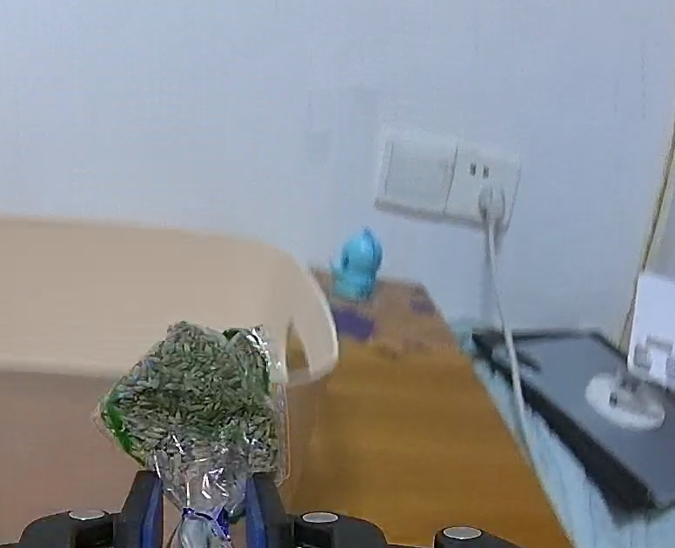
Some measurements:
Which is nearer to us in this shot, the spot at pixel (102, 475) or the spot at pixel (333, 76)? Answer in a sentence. The spot at pixel (102, 475) is nearer.
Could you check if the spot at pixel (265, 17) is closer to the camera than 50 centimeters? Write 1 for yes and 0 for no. 0
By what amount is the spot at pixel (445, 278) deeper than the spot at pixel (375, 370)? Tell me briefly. By about 26.1 centimeters.
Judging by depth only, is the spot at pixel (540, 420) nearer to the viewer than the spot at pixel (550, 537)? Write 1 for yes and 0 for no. 0
